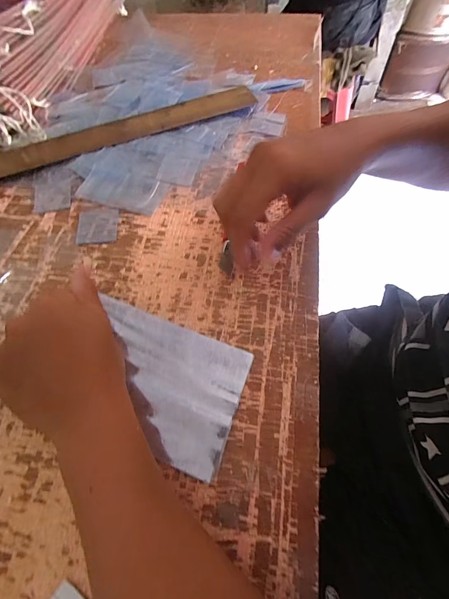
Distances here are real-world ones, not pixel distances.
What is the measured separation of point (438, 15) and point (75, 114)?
7.119 ft

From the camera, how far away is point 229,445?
0.755 feet

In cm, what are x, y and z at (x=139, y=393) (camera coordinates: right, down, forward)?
(-7.3, 8.0, 24.5)

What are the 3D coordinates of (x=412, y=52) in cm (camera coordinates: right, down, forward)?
(111.9, -146.4, 170.8)

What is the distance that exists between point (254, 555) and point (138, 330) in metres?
0.19

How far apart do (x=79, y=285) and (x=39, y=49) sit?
0.44 metres

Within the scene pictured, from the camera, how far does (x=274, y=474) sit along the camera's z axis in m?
0.22

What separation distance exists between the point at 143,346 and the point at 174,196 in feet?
0.65

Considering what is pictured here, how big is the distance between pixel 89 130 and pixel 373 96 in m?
2.19

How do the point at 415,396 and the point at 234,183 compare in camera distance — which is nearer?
the point at 234,183

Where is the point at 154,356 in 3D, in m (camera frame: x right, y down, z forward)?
(-0.064, 0.051, 0.260)

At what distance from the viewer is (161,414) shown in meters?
0.24

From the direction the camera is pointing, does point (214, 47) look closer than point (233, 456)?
No

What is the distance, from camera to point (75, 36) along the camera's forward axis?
0.54 m

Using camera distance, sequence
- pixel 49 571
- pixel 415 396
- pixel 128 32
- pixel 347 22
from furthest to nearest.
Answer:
1. pixel 347 22
2. pixel 128 32
3. pixel 415 396
4. pixel 49 571

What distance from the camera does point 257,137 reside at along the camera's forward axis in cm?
40.7

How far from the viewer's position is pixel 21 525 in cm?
20.8

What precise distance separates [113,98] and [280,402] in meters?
0.50

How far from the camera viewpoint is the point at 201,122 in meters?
0.41

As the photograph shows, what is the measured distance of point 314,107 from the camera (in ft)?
1.44

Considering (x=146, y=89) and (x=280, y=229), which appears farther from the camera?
(x=146, y=89)

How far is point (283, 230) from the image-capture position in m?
0.23

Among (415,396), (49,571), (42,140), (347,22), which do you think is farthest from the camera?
(347,22)
